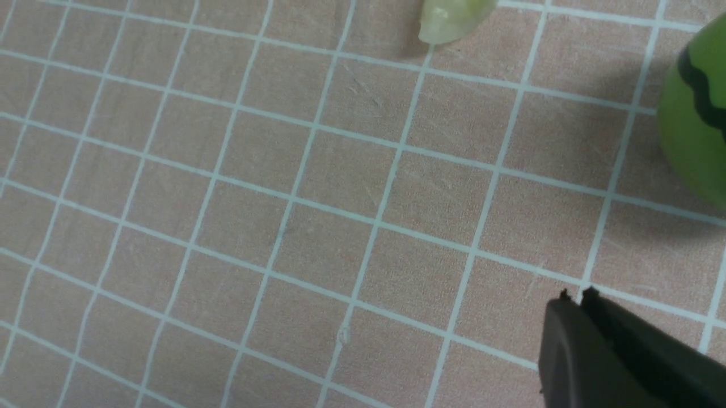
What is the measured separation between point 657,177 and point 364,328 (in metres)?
0.152

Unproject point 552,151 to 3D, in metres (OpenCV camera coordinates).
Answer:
(0.084, -0.030, 0.244)

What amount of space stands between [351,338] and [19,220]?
0.798 feet

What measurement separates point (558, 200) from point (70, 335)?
0.291 metres

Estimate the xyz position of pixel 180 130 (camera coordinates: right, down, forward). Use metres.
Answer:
(-0.116, -0.050, 0.311)

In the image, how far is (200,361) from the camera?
0.284 meters

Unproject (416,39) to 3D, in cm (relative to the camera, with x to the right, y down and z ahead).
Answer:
(2.3, -9.3, 27.4)

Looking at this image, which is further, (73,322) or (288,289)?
(73,322)

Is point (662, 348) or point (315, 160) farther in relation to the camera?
point (315, 160)

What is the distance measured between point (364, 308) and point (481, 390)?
0.067m

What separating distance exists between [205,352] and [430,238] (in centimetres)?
13.9

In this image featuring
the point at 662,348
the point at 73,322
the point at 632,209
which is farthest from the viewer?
the point at 73,322

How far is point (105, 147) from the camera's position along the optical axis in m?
0.326

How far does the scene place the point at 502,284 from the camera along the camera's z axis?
0.788 ft

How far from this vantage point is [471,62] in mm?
263

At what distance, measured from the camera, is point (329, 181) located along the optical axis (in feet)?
0.903

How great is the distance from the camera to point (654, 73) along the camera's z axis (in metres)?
0.237

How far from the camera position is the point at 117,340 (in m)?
0.302

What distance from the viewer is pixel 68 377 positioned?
0.309 metres

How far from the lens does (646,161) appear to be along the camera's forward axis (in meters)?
0.231

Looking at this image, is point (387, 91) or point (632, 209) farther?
point (387, 91)

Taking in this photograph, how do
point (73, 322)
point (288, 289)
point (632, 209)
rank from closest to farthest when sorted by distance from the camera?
point (632, 209) → point (288, 289) → point (73, 322)

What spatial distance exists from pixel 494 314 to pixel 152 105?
0.781 feet
